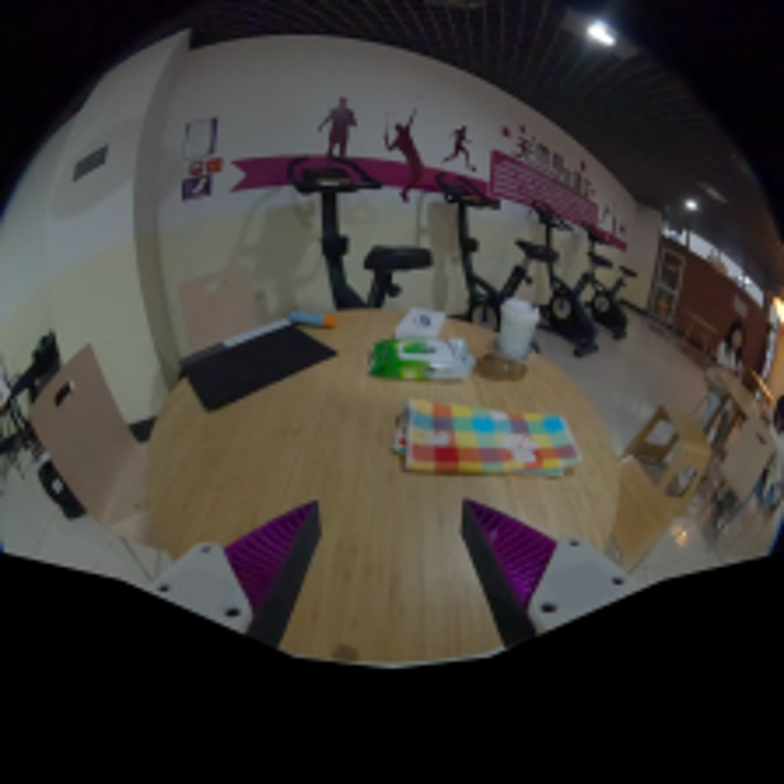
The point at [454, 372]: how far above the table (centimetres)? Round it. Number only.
2
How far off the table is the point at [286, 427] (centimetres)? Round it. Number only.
0
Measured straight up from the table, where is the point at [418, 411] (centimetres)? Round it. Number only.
2
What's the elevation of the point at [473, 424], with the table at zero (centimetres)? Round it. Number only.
2
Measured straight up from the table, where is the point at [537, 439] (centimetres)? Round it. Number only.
2
